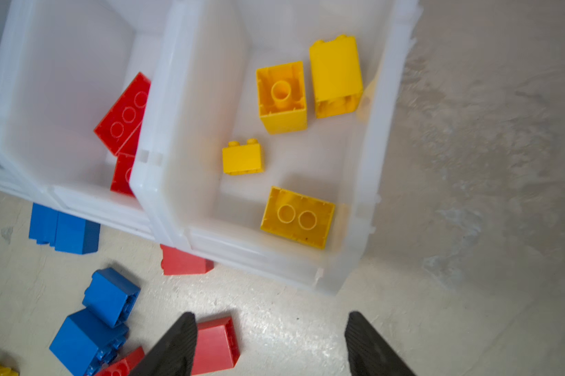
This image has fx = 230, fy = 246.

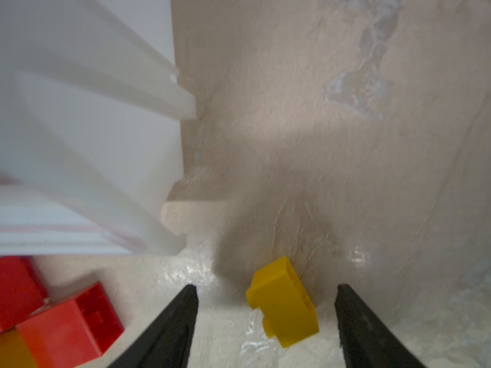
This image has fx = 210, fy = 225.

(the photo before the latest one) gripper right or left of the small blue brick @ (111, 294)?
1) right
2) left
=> 1)
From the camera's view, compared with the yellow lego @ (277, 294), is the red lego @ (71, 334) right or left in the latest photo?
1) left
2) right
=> 1)
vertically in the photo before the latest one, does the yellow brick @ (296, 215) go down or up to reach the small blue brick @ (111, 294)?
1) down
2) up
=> 1)
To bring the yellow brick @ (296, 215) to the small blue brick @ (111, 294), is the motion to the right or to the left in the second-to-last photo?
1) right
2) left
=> 2)
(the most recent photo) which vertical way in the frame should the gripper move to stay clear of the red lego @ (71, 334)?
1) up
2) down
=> 1)
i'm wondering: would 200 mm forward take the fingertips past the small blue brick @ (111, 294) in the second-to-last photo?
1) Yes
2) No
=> 1)
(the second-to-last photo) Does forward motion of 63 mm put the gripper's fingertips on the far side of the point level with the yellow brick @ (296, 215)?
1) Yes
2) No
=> 2)
